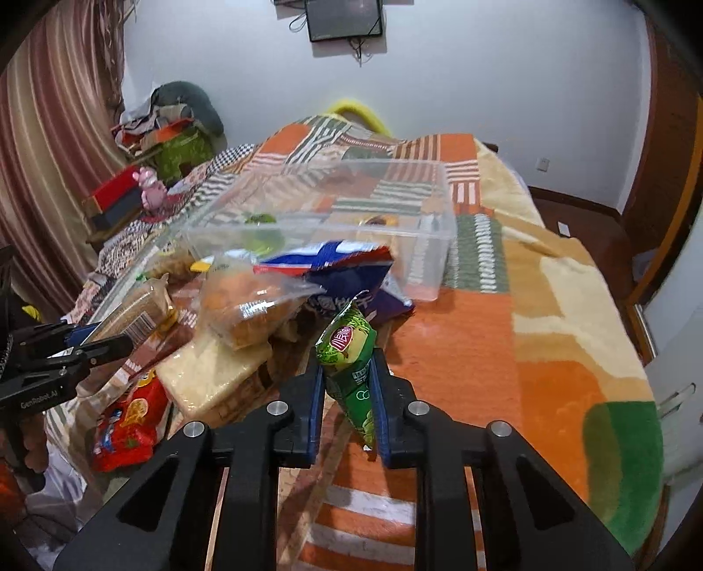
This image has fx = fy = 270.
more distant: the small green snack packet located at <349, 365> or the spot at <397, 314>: the spot at <397, 314>
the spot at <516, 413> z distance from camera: 5.1 inches
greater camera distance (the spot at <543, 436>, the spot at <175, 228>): the spot at <175, 228>
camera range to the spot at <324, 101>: 51.4 inches
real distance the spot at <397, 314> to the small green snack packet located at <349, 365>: 4.1 inches
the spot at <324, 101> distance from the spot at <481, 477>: 67.7 inches
